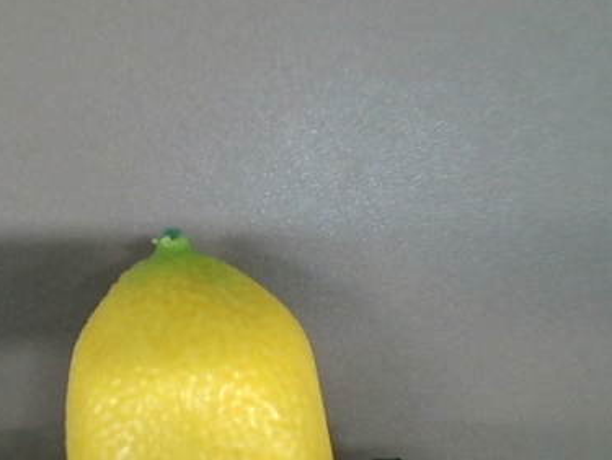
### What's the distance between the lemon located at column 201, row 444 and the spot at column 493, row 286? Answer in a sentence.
The straight-line distance between the lemon located at column 201, row 444 and the spot at column 493, row 286 is 101 millimeters.

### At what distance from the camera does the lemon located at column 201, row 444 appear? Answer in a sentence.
The scene depth at the lemon located at column 201, row 444 is 117 millimeters.

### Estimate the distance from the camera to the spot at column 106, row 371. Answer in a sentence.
In this image, the depth of the spot at column 106, row 371 is roughly 122 millimeters.

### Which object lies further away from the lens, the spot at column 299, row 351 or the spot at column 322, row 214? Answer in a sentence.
Between the spot at column 299, row 351 and the spot at column 322, row 214, the greater distance from the camera belongs to the spot at column 322, row 214.

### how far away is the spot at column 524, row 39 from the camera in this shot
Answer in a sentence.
The camera is separated from the spot at column 524, row 39 by 184 millimeters.

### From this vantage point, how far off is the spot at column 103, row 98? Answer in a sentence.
The spot at column 103, row 98 has a depth from the camera of 169 millimeters.

